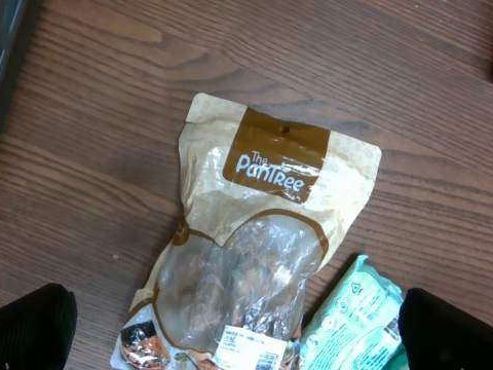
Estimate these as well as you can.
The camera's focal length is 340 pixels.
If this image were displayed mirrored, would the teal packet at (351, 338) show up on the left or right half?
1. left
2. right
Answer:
1. left
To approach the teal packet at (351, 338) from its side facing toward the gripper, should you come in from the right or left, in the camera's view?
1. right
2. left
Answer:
2. left
